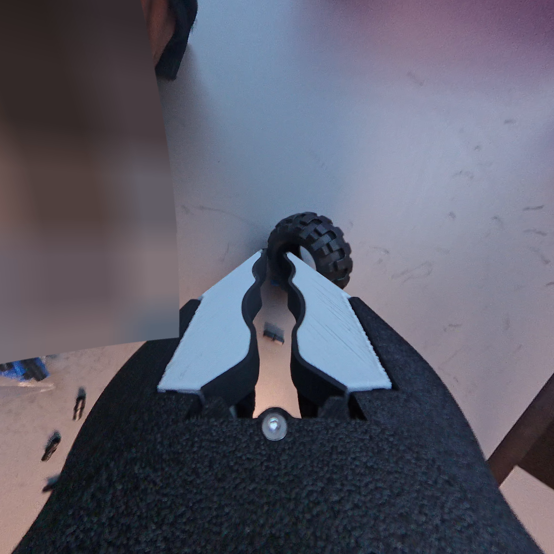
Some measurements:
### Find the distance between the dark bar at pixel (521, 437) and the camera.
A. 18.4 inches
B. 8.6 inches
B.

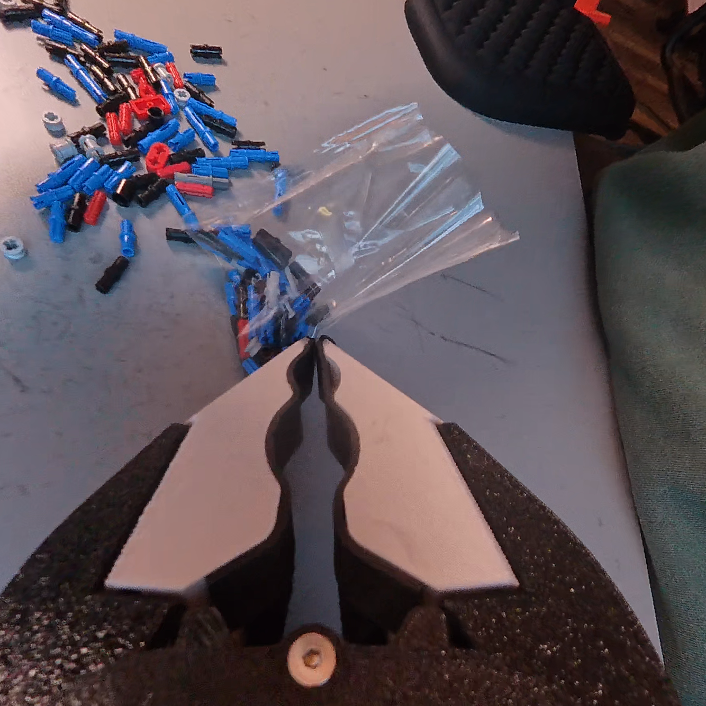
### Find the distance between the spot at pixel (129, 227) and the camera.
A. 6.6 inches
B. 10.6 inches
A.

